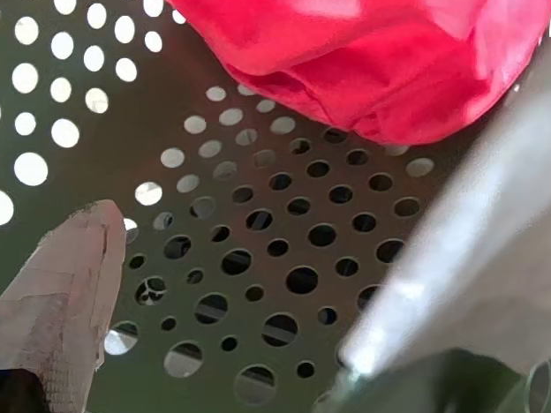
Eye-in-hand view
**Of the two, point (x=16, y=71) and point (x=315, y=6), which one is farther back?**
point (x=16, y=71)

**How far is point (x=41, y=349) from me, looking through this camera? No need to be exact. Say it as you would aloud.**
seventy-nine millimetres

**What's the depth of point (x=387, y=90) in this frame? No need to be exact. Say it as you would aloud.**
two hundred eighty-one millimetres

**How far from the camera would you say point (x=171, y=20) is? No need to be exact. Say it as you would aloud.**
three hundred ninety-two millimetres

**For point (x=216, y=79) and point (x=19, y=22), whose distance to the camera is larger?**
point (x=216, y=79)

**Find the distance between point (x=41, y=349) and point (x=19, y=22). No need to be exact. Say it as you would aloud.**
two hundred eighty millimetres

